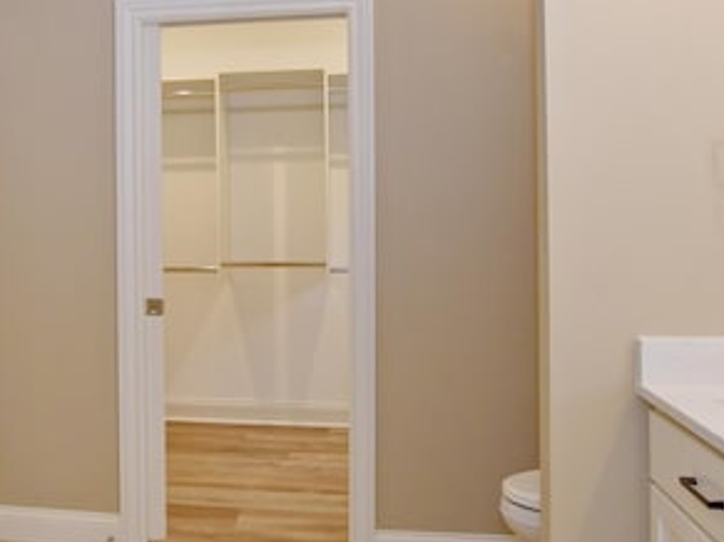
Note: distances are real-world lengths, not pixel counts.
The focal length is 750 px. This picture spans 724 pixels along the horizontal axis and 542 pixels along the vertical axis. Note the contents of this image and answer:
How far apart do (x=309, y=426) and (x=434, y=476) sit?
1.86 metres

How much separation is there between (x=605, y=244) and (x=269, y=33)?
119 inches

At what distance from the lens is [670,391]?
1874mm

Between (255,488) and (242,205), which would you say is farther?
(242,205)

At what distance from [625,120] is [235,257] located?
9.95 feet

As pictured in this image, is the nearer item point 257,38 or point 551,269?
point 551,269

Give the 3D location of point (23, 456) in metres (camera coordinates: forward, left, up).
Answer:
(2.87, 1.37, -0.75)

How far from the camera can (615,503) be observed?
77.5 inches

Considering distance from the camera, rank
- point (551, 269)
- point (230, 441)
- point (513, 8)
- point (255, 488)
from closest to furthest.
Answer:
point (551, 269)
point (513, 8)
point (255, 488)
point (230, 441)

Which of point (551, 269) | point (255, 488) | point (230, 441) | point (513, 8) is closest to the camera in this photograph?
point (551, 269)

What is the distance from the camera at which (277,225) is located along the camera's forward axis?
15.0 feet

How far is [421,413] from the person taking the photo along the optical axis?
2887 millimetres

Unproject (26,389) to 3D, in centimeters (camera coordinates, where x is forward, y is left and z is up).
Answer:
(284, 135, -48)

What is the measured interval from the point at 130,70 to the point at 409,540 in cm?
205

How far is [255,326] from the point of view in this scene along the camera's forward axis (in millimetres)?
4634

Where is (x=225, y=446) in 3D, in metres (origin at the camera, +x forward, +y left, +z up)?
(4.25, 0.80, -0.99)

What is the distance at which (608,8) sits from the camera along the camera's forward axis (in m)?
1.86

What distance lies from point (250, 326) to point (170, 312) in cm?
52

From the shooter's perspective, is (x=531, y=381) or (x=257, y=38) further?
(x=257, y=38)

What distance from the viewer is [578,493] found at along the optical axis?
196 centimetres

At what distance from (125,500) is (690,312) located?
2.08m

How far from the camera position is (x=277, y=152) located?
454cm

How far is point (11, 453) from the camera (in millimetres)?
2863
